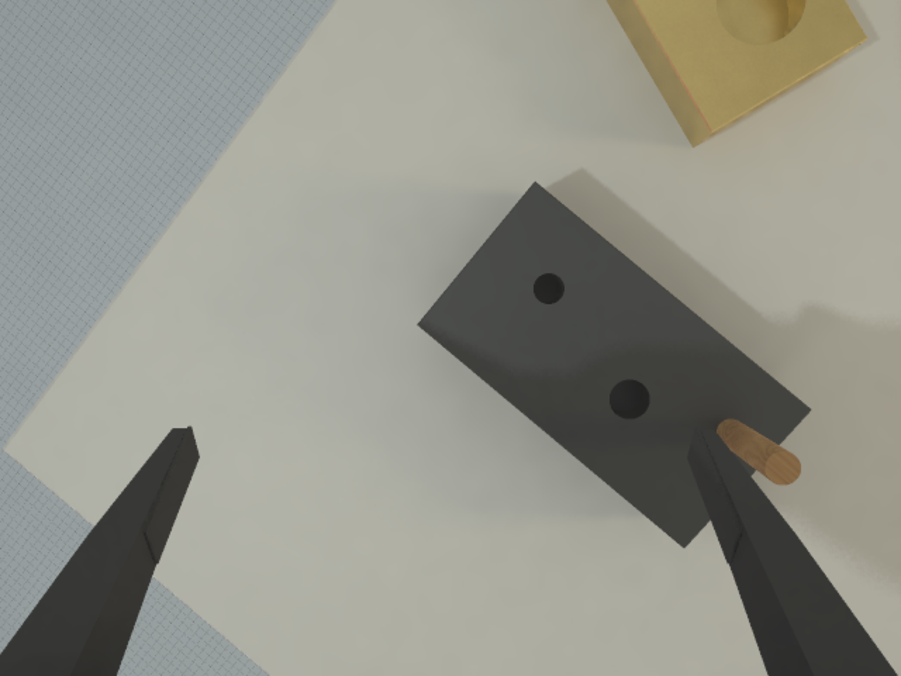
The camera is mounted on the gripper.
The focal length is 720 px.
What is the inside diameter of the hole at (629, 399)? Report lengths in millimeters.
12
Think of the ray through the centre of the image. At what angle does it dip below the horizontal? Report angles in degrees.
83
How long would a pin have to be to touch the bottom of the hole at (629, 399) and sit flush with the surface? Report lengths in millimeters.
14
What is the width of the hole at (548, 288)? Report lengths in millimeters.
10
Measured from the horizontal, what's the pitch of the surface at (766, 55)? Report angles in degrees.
0
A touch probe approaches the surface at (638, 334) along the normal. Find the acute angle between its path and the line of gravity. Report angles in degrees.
0
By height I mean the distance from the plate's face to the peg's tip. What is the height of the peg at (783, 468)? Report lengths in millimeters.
44
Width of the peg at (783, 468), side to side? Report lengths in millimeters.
9
